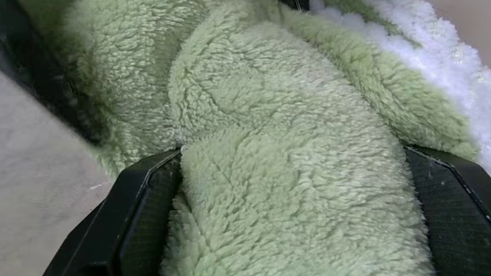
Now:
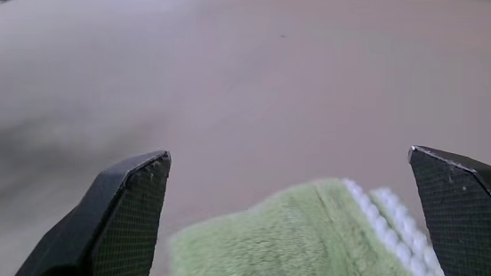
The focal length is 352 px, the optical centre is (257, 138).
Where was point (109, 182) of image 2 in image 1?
on the gripper
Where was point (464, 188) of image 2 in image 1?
on the gripper
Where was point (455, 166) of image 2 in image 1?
on the gripper
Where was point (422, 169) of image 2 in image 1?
on the gripper
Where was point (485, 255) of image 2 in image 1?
on the gripper
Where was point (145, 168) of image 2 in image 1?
on the gripper
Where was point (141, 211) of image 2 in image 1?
on the gripper
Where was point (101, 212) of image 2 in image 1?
on the gripper
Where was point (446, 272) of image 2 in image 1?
on the gripper
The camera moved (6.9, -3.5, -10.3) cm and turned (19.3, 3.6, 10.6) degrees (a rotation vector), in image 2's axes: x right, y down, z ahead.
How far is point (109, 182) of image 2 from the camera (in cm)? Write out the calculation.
Same point in image 1: it moves with the camera, so can't triangulate
Estimated depth ≈ 7.3 cm
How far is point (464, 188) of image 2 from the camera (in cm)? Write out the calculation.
Same point in image 1: it moves with the camera, so can't triangulate
Estimated depth ≈ 7.6 cm
